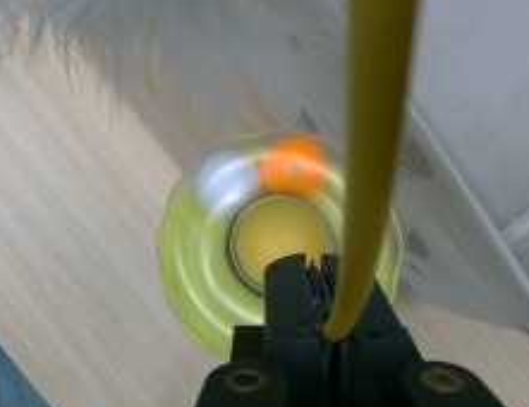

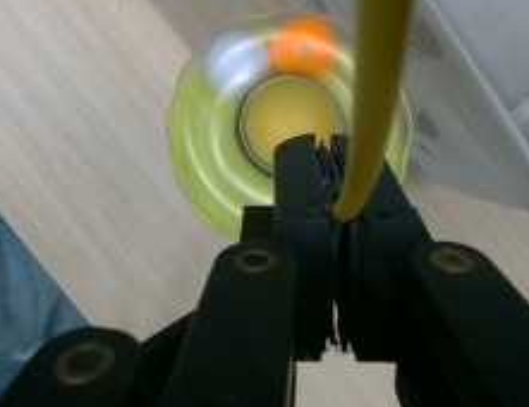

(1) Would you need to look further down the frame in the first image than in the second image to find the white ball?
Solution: yes
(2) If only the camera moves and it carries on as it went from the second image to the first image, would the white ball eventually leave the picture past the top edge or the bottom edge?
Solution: the bottom edge
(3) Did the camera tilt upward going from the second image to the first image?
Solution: yes
